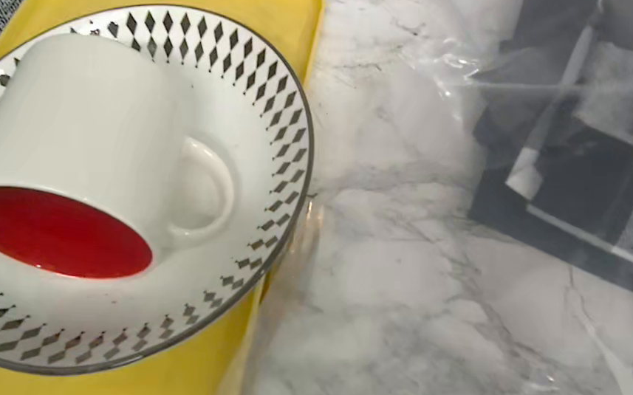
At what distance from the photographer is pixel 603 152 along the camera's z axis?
0.729ft

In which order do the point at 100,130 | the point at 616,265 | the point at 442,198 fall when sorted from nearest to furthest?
the point at 100,130 < the point at 616,265 < the point at 442,198

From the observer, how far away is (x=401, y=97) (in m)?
0.303

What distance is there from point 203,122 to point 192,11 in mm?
62

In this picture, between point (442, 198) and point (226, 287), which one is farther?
point (442, 198)

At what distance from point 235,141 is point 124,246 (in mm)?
84

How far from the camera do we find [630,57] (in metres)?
0.230

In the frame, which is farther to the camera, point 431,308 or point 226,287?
point 431,308

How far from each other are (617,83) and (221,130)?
190 millimetres

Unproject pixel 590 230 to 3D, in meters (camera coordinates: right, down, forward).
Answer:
(0.113, 0.012, 0.222)

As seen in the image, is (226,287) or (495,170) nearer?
(226,287)

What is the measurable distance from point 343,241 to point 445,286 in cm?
5.3

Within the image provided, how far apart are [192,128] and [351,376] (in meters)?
0.148

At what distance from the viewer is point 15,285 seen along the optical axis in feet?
0.742

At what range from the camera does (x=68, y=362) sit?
0.616 ft

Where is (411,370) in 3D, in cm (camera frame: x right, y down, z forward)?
(4.1, 7.1, 22.9)

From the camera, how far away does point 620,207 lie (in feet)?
0.720

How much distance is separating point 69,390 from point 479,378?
0.183m

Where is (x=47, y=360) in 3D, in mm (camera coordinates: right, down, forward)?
(-106, 60, 187)

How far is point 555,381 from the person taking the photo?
0.747 feet

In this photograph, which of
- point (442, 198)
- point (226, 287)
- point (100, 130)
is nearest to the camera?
point (100, 130)

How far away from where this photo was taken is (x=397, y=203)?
0.269 m

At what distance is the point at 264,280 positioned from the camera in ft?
0.809
